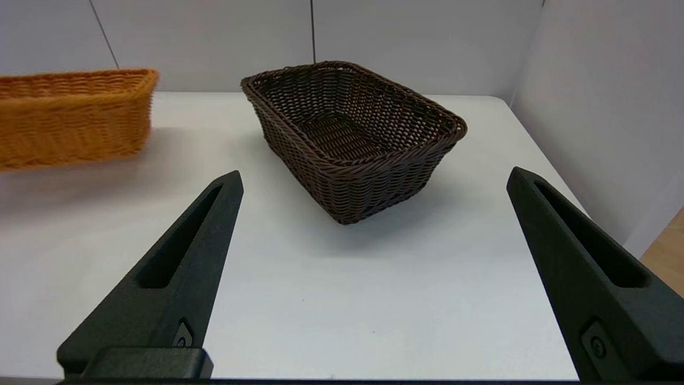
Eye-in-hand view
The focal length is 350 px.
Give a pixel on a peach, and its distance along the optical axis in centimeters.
No peach visible
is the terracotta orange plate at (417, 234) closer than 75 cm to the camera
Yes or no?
No terracotta orange plate in view
